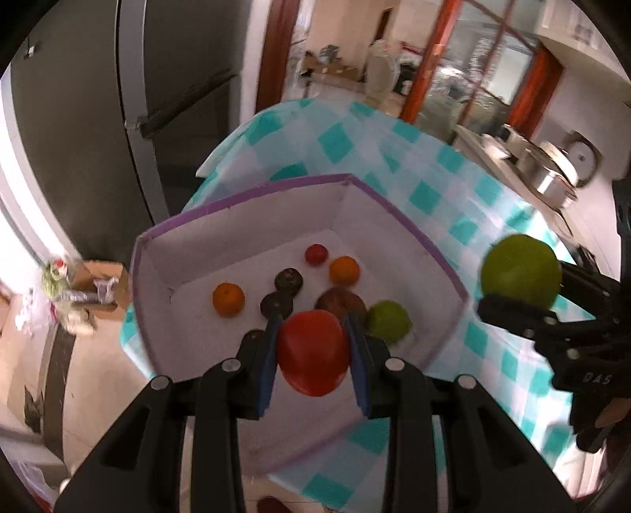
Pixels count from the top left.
Q: how far away is the red tomato near (x=313, y=357) from the camera in this shot
Roughly is fine. Spell it out.
A: Four inches.
Q: Range to the small red fruit near (x=315, y=254)? Roughly is fine. Spell it out.
A: Fourteen inches.
Q: Depth reading at the spot at (x=506, y=224)? Roughly is fine. Spell it out.
A: Seventeen inches.
Q: Please report the distance between the lens and the small green fruit near (x=388, y=321). Roughly is fine. Spell it out.
A: Eleven inches.
Q: How far does the camera sit from the purple-rimmed white box near (x=252, y=197)? Roughly is fine. Spell it out.
A: Eleven inches.
Q: What depth would a depth sensor at the camera report for the spot at (x=178, y=283)? Roughly is fine. Spell it out.
A: Eleven inches.
Q: how far the purple-rimmed white box near (x=252, y=197) from the spot at (x=459, y=381)
Roughly is fine. Spell it out.
A: Eleven inches.
Q: Camera-wise, the spot at (x=436, y=88) or the spot at (x=264, y=244), which is closer?
A: The spot at (x=264, y=244).
